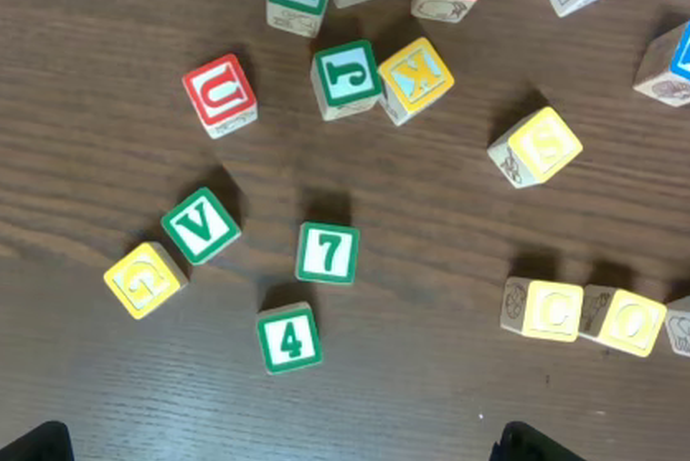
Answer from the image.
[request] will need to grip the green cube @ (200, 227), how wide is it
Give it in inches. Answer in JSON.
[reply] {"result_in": 1.2}
